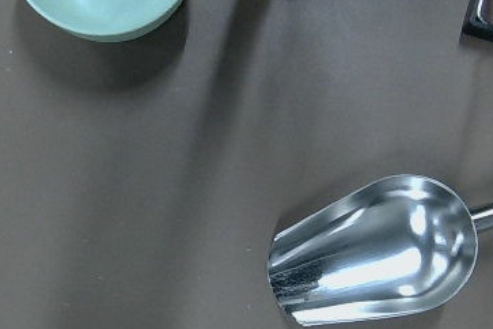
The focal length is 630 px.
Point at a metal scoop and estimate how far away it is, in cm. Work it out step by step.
Pixel: (391, 249)
Opposite edges: (431, 179), (447, 300)
Apparent size = √((447 - 431)² + (300 - 179)²) = 122 px
True size ≈ 8.6 cm
Depth = focal length · true size / apparent size = 630 · 8.6 / 122 = 44.4 cm
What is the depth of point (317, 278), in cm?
46.3
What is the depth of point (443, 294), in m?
0.439
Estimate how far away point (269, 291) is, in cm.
47.6
